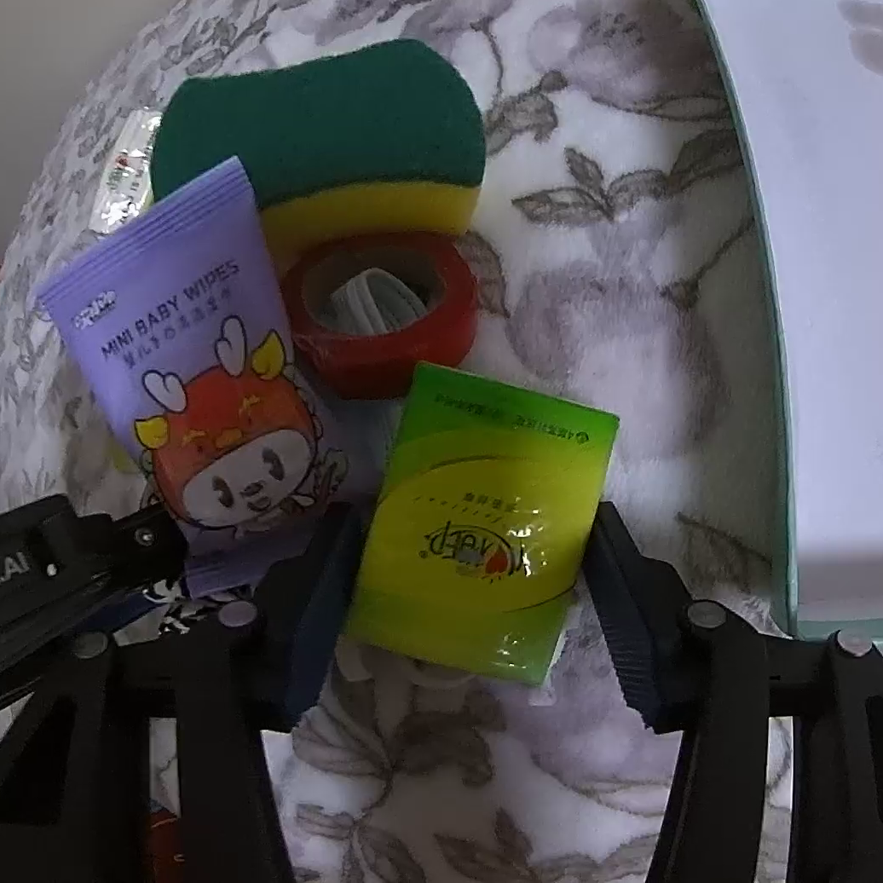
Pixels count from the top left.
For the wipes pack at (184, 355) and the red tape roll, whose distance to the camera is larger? red tape roll
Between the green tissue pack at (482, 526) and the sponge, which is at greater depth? sponge
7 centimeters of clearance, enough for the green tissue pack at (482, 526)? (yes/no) yes
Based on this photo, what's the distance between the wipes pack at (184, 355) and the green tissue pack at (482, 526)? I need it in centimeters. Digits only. 7.3
